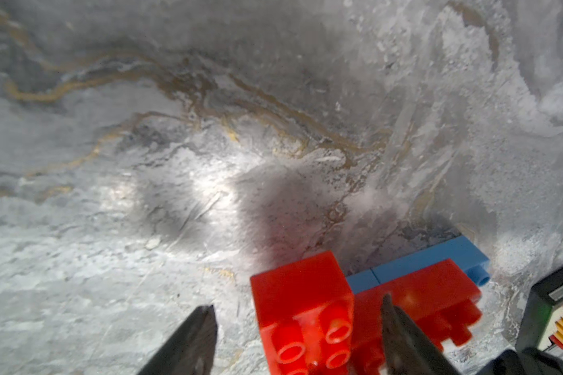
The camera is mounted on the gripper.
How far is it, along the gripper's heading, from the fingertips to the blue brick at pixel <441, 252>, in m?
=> 0.052m.
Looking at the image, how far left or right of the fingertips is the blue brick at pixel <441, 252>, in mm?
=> 79mm right.
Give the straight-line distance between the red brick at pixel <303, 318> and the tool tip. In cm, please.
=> 0.2cm.
